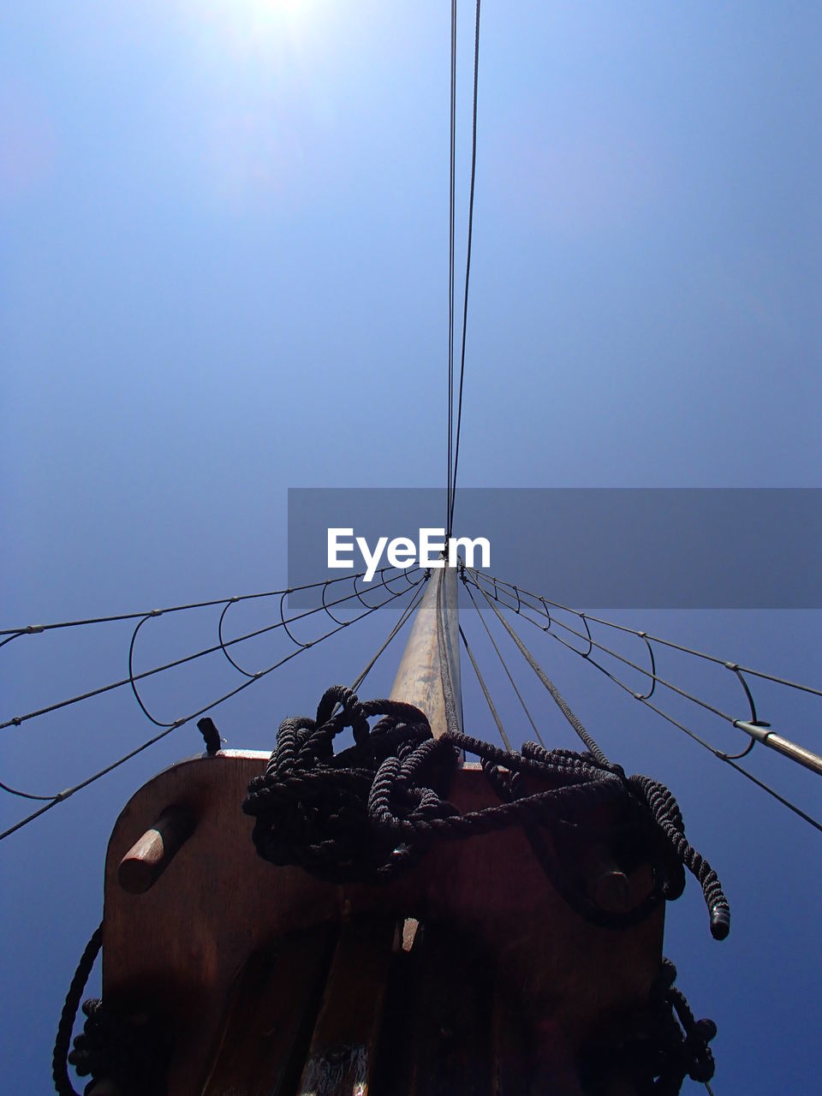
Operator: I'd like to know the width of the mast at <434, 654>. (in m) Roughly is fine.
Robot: 0.2 m
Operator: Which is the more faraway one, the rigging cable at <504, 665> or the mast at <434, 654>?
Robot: the rigging cable
